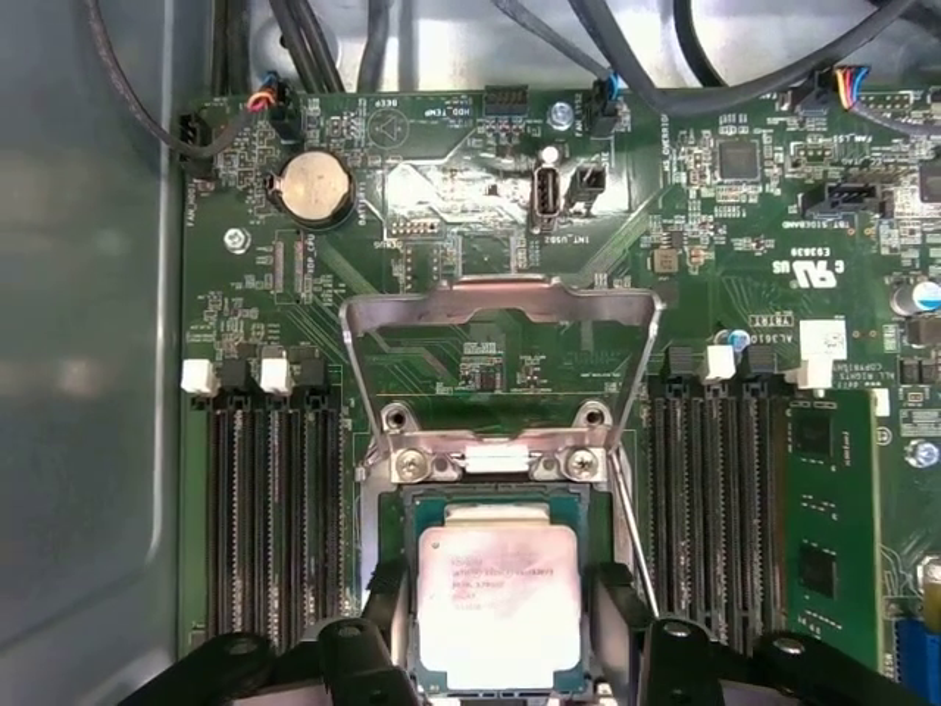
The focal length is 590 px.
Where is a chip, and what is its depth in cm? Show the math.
Pixel: (740, 165)
Opposite edges: (738, 140), (738, 180)
Size in the image = 180 − 140 = 40 px
Physical size ≈ 1.2 cm
Depth = focal length × physical size / size in the image = 590 × 1.2 / 40 = 17.7 cm
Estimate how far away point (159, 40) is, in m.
0.16
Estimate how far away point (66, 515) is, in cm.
12.4
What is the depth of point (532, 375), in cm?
16.6
